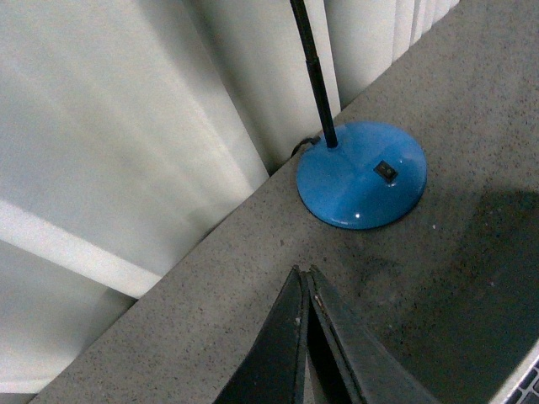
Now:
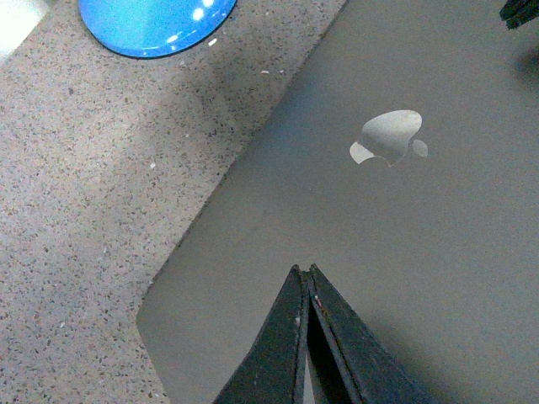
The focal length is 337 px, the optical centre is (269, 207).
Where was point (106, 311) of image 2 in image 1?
out of view
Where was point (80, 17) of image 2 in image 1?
[293, 185]
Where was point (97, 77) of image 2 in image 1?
[303, 236]
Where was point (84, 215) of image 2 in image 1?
hidden
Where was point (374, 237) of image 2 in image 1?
out of view
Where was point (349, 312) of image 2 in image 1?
on the gripper
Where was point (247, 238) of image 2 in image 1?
out of view
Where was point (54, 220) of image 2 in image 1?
hidden
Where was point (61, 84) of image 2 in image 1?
[275, 236]
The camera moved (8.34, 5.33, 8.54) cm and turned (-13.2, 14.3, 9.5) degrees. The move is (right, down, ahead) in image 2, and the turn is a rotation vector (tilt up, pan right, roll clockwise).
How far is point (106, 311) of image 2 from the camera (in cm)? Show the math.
In image 1: out of view, so can't triangulate
Depth by eye ≈ 21.6 cm
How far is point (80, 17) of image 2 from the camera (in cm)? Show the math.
In image 1: (293, 185)
Lens distortion: small
With the camera's turn undone = (293, 185) rotated by (13.2, -14.3, -9.5) degrees = (196, 107)
Disparity in x = 196 − 80 = 116 px
Pixels from centre = 196 − 269 = -73 px
Depth = (focal length × move right − pixels from centre × move ahead) / disparity = (337 × 8.34 − (-73) × 8.54) / 116 = (2810.58 − (-623.42)) / 116 = 3434 / 116 = 29.6 cm
